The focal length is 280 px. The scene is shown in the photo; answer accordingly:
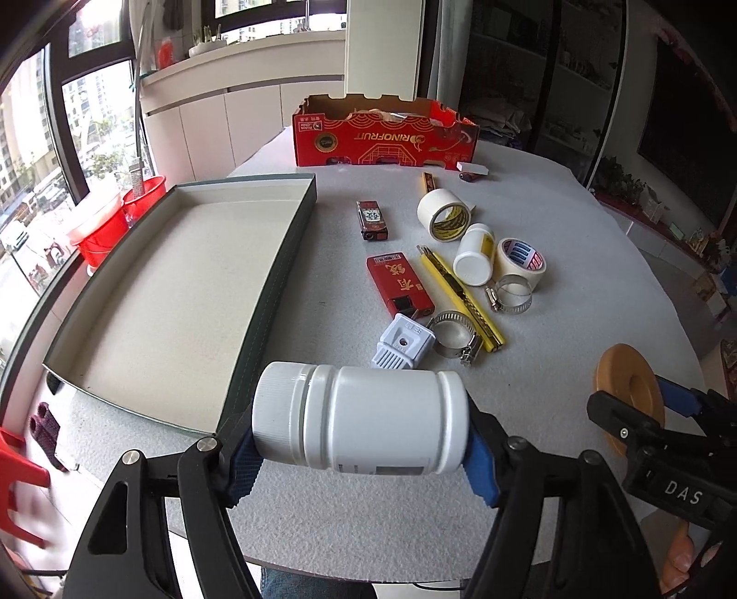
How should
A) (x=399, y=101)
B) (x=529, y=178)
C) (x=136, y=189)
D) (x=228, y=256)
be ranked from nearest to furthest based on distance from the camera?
(x=228, y=256), (x=529, y=178), (x=399, y=101), (x=136, y=189)

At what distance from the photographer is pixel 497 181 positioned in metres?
0.400

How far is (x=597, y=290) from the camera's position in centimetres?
25.0

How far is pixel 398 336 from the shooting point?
0.182 m

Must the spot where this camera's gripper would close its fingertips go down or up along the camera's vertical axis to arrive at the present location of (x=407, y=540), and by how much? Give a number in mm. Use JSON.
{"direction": "down", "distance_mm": 87}

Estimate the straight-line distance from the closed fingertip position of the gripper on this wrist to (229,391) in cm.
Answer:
6.9

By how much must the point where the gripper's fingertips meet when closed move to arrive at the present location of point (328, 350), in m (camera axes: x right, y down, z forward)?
(-0.022, -0.010, 0.062)

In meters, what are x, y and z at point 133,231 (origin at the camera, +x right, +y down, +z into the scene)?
(-0.260, -0.095, 0.234)

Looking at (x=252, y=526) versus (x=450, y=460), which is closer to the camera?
(x=450, y=460)

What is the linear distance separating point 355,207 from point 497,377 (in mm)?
237

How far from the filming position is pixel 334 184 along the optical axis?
35.0 cm

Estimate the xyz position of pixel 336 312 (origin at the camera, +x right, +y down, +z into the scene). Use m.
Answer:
(-0.019, -0.001, 0.213)

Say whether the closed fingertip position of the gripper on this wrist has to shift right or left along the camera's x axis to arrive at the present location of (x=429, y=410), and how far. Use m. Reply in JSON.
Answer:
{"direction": "right", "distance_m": 0.021}

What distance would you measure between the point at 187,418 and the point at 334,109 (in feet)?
2.033

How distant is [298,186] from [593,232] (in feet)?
1.504

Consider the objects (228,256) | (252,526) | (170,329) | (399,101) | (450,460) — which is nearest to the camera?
(450,460)

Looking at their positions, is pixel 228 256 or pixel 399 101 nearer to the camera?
pixel 228 256

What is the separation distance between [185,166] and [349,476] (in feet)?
5.497

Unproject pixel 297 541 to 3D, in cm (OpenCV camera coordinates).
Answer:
(-3.4, 12.1, 11.3)

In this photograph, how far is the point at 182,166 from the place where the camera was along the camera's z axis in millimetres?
1175

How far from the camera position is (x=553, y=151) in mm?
1092

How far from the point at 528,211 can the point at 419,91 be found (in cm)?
82.0

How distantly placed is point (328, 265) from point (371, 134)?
0.253 metres

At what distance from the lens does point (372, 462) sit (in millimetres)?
81

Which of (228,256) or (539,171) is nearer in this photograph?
(228,256)

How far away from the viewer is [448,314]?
208mm

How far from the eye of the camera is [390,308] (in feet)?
0.684
